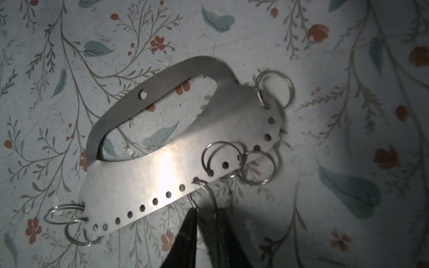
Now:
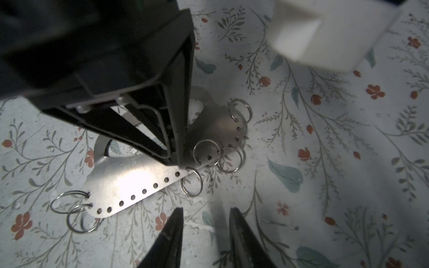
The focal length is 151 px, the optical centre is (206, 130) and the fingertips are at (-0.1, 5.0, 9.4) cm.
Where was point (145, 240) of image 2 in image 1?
[151, 260]
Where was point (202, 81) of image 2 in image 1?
[213, 45]
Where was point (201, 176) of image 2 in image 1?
[213, 191]
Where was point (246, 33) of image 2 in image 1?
out of view
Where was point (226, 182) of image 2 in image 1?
[250, 196]
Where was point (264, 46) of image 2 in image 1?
out of view
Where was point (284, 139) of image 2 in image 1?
[349, 133]
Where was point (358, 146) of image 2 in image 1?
out of view
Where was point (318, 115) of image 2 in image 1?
[421, 85]
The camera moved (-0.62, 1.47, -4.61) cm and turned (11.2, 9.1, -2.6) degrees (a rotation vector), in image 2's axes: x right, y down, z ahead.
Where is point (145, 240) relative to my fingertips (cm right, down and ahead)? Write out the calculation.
In image 1: (151, 260)
Lens distortion: small
Corrected for the turn = (151, 260) rotated by (-11.2, -9.1, 2.6) degrees = (95, 335)
Parallax in y = 335 - 240 = 95 px
Pixels from centre = 335 - 130 = 205 px
Depth = (focal length * move down - pixels from centre * move ahead) / parallax = (151 * 1.47 - 205 * (-4.61)) / 95 = (221.97 - (-945.05)) / 95 = 1167.02 / 95 = 12.3 cm
Right of the camera: about -5.0 cm
Down from the camera: about 8.5 cm
Offset = (right, down, depth) - fingertips = (-5.0, 8.5, 12.3) - (-0.1, 5.0, 9.4) = (-4.9, 3.5, 2.9) cm
Between the fingers? no
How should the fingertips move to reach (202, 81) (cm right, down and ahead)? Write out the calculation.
In image 1: (213, 45)
Lens distortion: small
Corrected for the turn = (213, 45) rotated by (-11.2, -9.1, 2.6) degrees = (192, 80)
Parallax in x = 192 - 202 = -10 px
Pixels from centre = 192 - 206 = -14 px
Depth = (focal length * move right - pixels from centre * move ahead) / parallax = (151 * (-0.62) - (-14) * (-4.61)) / (-10) = (-93.62 - 64.54) / (-10) = -158.16 / (-10) = 15.8 cm
Right of the camera: about -0.4 cm
Down from the camera: about -4.8 cm
Offset = (right, down, depth) - fingertips = (-0.4, -4.8, 15.8) - (-0.1, 5.0, 9.4) = (-0.3, -9.8, 6.4) cm
Between the fingers? no
